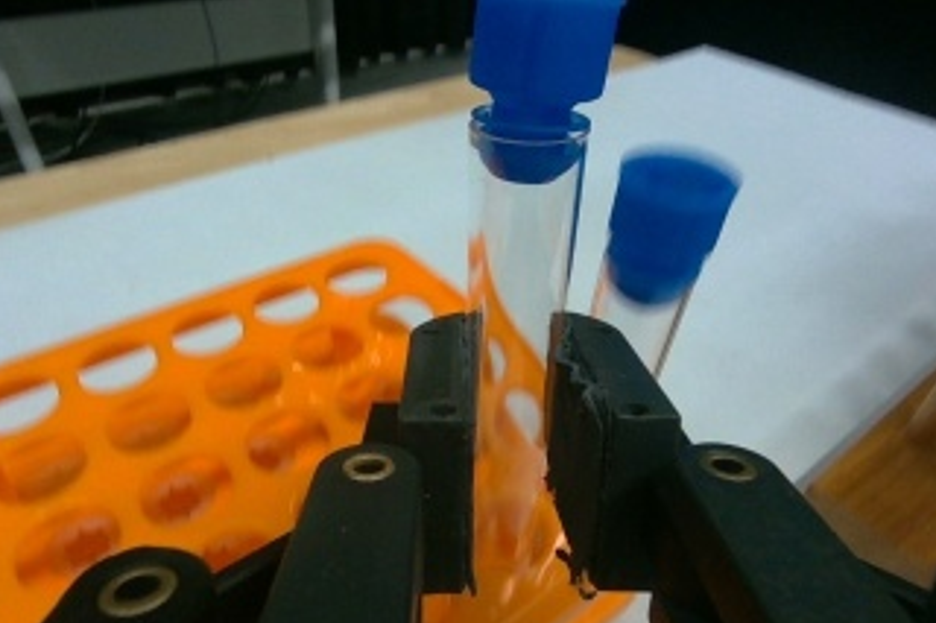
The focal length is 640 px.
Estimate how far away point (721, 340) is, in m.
0.247
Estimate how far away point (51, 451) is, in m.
0.135
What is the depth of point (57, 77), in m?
1.384
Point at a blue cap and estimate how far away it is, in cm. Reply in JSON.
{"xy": [677, 188], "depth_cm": 8.6}
